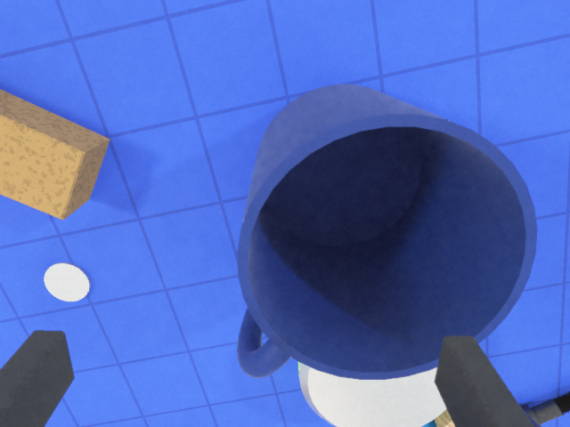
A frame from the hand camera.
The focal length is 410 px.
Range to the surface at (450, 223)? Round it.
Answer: 6 in
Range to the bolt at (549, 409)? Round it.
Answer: 10 in
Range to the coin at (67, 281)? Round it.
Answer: 8 in
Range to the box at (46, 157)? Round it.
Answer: 6 in
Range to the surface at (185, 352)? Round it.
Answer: 9 in
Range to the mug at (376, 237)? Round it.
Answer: 8 in
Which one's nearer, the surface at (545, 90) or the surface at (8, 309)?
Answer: the surface at (545, 90)
